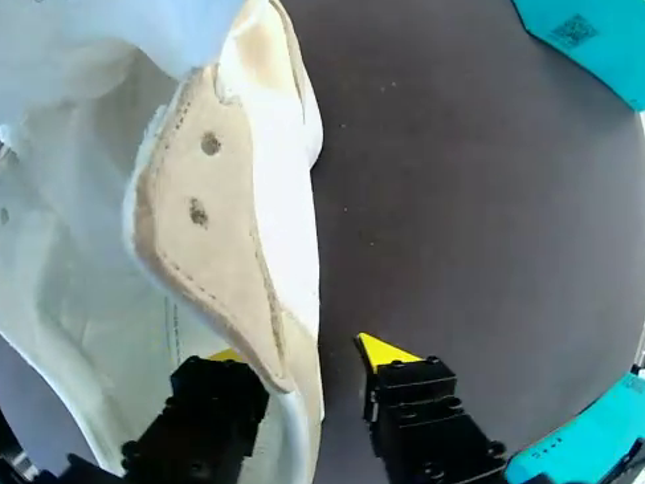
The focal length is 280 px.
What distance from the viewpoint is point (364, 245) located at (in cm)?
14.4

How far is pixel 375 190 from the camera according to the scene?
0.143 m

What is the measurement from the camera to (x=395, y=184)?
0.143m

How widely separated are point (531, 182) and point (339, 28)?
16.4 centimetres

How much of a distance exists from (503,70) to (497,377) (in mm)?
226

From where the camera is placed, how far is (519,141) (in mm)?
150

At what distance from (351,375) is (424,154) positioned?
132 millimetres

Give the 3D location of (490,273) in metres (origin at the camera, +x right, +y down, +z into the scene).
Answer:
(0.106, 0.021, 0.152)

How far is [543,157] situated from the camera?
15.2 centimetres

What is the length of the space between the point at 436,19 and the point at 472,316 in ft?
0.676

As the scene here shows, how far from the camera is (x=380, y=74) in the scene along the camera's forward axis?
14.0 centimetres

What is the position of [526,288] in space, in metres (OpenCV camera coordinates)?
(0.143, 0.033, 0.155)

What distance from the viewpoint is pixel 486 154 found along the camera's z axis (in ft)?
0.485

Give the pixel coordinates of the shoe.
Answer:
(224, 227)

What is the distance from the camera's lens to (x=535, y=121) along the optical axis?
151mm
